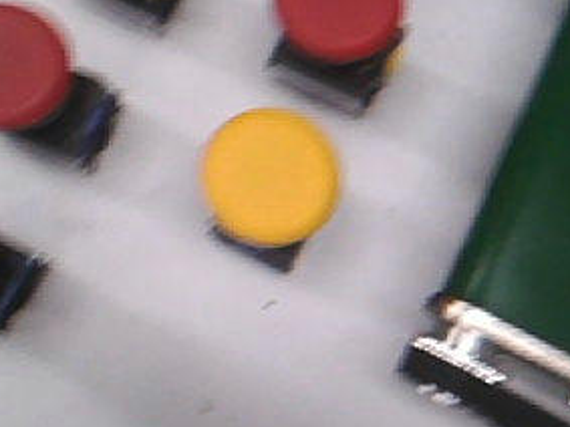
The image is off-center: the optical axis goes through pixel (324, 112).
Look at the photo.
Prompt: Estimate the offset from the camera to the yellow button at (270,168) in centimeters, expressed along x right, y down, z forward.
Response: (-1.4, 1.5, 26.2)

